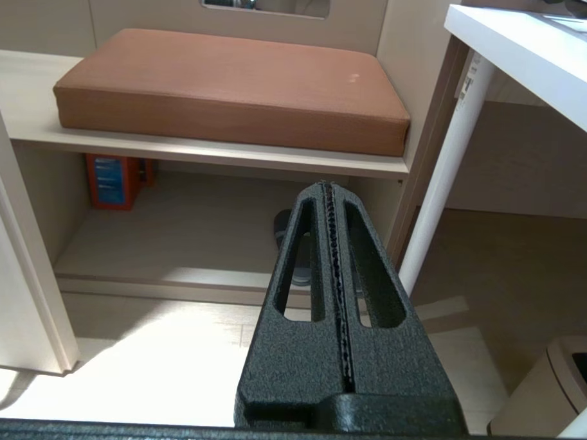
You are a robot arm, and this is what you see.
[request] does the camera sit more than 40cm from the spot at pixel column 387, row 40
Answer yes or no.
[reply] yes
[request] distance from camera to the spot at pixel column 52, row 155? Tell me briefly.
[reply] Roughly 94.8cm.
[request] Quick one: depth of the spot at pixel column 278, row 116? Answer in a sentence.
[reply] The depth is 79.1cm.
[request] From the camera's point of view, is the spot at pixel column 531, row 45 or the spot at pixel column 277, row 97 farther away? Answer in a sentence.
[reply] It's the spot at pixel column 277, row 97.
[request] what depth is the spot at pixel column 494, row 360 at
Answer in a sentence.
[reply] I'd estimate 99.3cm.
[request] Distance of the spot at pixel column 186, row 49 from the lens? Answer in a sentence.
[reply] That's 98.1cm.
